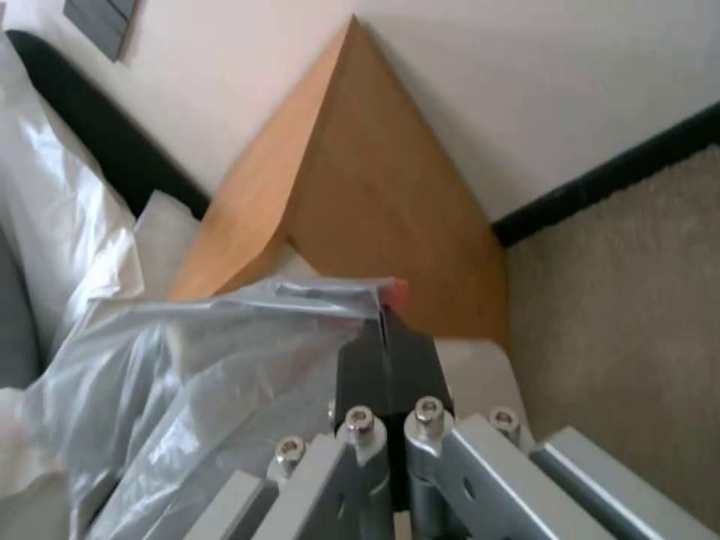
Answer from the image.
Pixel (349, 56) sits 47.4 centimetres from the camera.
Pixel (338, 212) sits 38.4 centimetres from the camera.
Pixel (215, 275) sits 41.5 centimetres from the camera.
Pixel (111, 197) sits 66.7 centimetres from the camera.
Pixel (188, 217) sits 77.4 centimetres from the camera.
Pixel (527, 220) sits 66.5 centimetres from the camera.
